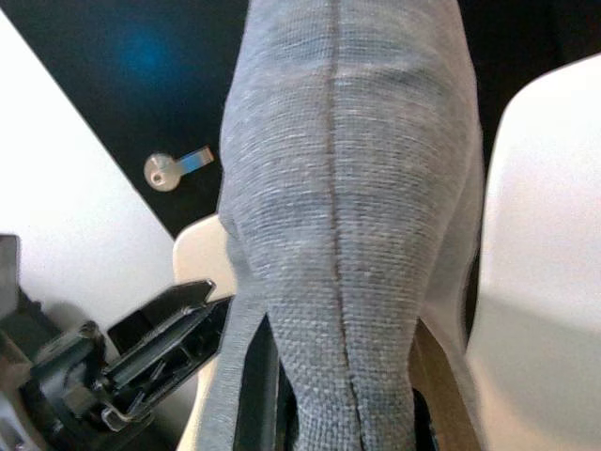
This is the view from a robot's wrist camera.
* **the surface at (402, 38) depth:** 8.7 centimetres.
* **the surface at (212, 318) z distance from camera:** 18.0 centimetres.
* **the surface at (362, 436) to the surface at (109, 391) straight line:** 15.8 centimetres.
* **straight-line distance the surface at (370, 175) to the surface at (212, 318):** 13.7 centimetres.
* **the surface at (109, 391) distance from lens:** 17.6 centimetres.
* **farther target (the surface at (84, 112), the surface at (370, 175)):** The surface at (84, 112).
